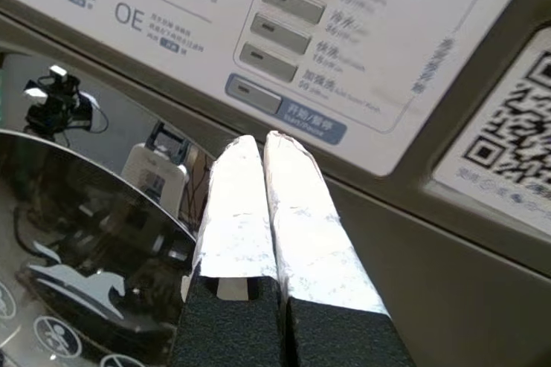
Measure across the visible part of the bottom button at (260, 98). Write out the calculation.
Actual size ~ 2.8 cm
Opposite edges: (228, 83), (278, 107)
Size in the image = sqrt((278 - 228)**2 + (107 - 83)**2) = 55 px
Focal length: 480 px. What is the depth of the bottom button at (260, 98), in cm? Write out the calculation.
Depth = focal length * actual size / size in the image = 480 * 2.8 / 55 = 24.4 cm
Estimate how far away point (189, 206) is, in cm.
31.2
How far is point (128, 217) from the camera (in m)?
0.340
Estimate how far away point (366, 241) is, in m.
0.275
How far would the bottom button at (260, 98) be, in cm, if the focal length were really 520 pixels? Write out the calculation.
Depth = focal length * actual size / size in the image = 520 * 2.8 / 55 = 26.5 cm
